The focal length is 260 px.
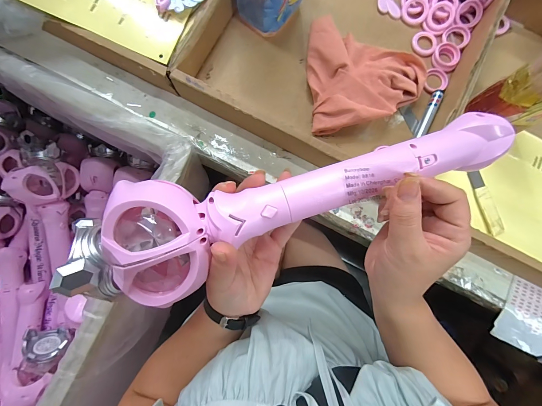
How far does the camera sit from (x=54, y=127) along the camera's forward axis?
2.067 ft

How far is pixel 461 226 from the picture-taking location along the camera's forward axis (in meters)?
0.198

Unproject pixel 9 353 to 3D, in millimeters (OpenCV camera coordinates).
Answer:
(-487, 279, 475)

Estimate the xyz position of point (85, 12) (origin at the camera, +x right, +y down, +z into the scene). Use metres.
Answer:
(-0.231, -0.238, 0.328)

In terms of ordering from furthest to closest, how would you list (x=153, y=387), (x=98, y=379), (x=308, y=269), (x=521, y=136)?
(x=308, y=269) → (x=521, y=136) → (x=98, y=379) → (x=153, y=387)

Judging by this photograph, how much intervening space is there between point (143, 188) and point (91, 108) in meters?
0.222

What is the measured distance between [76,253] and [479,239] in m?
0.411

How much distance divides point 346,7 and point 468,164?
1.080 feet

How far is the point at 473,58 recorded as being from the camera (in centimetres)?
35.9

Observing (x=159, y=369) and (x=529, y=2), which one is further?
(x=529, y=2)

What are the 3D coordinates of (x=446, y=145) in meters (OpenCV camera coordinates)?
(0.146, -0.048, 0.224)

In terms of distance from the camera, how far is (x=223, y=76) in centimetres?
38.0

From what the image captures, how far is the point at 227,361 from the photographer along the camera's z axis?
244mm

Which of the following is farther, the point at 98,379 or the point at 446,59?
the point at 446,59

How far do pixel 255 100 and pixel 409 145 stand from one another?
230 mm

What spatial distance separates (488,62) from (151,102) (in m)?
0.506

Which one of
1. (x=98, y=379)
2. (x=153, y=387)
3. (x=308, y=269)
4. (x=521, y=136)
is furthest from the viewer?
(x=308, y=269)

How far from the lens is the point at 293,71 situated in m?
0.391

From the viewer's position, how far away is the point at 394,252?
20.5 centimetres

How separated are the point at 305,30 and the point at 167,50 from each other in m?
0.202

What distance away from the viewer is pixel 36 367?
1.412 feet

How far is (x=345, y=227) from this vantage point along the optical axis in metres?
0.373

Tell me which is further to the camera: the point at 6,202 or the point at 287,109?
the point at 6,202
